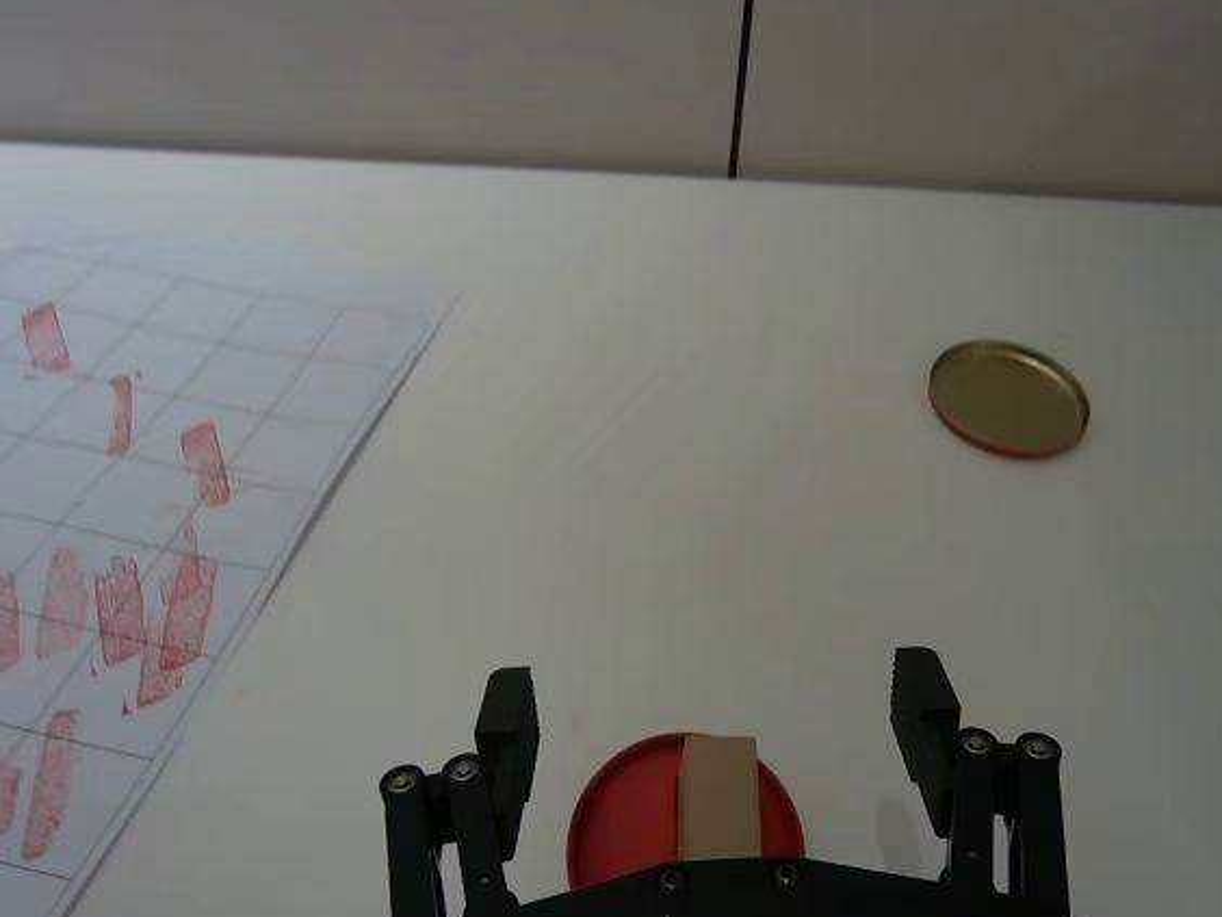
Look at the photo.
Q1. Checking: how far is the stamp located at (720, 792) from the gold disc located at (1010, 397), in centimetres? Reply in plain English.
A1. In the real scene, the stamp located at (720, 792) and the gold disc located at (1010, 397) are separated by 21 cm, point to point.

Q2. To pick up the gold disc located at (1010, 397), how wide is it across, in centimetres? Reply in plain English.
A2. For the gold disc located at (1010, 397), the width is 7 cm.

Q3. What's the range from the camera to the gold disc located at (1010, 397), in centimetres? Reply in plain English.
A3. The gold disc located at (1010, 397) appears at a camera distance of 36 cm.

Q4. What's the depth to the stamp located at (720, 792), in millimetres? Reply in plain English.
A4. Measured from the camera, the stamp located at (720, 792) is 233 mm away.

